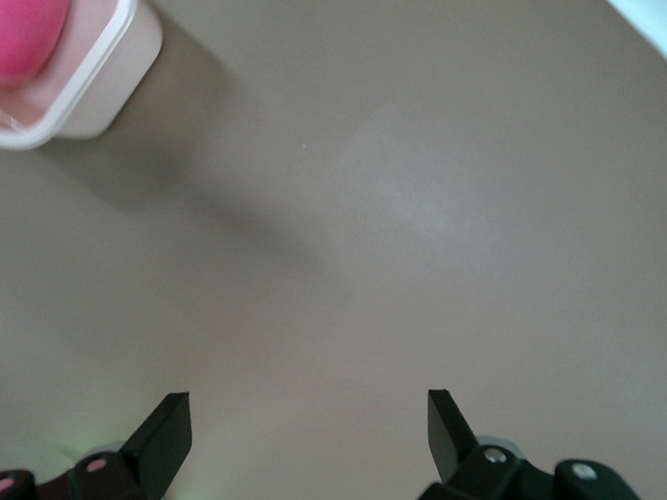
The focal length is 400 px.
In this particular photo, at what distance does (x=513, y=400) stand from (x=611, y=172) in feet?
1.161

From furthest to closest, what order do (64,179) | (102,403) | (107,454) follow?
(102,403) → (64,179) → (107,454)

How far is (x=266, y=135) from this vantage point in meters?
0.540

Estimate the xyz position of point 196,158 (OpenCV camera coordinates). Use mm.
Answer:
(-189, -126, 544)

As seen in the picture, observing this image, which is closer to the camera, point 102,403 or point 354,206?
point 354,206

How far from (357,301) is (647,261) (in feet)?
1.362

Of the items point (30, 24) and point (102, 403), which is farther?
point (102, 403)

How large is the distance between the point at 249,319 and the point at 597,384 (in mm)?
525

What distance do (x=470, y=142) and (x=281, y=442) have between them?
0.516m

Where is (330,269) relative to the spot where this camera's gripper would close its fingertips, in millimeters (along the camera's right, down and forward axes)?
(4, -35, 405)

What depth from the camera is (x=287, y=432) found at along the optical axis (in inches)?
23.95

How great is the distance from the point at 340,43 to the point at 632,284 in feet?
1.735

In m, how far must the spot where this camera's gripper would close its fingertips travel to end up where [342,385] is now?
0.455

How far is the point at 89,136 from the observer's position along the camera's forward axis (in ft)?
1.767

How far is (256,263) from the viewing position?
1.861 ft

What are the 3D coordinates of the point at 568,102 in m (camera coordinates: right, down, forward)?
(0.310, -0.199, 0.532)

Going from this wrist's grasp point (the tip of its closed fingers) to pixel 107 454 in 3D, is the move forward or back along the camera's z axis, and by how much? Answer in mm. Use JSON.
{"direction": "back", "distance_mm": 54}

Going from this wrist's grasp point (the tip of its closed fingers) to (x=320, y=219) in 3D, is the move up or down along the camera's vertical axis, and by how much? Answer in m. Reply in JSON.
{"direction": "up", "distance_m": 0.104}

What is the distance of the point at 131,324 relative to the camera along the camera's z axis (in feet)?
1.905

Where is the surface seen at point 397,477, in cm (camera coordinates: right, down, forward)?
(9.5, 35.0, 62.0)

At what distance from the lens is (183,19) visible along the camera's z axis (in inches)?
20.31

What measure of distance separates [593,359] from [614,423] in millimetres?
110

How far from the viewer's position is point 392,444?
0.612 metres

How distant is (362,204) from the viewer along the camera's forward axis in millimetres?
555

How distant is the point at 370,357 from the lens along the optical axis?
58.9 cm

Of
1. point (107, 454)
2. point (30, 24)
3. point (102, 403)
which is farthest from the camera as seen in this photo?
point (102, 403)

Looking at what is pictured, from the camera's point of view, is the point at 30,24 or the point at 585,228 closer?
the point at 30,24
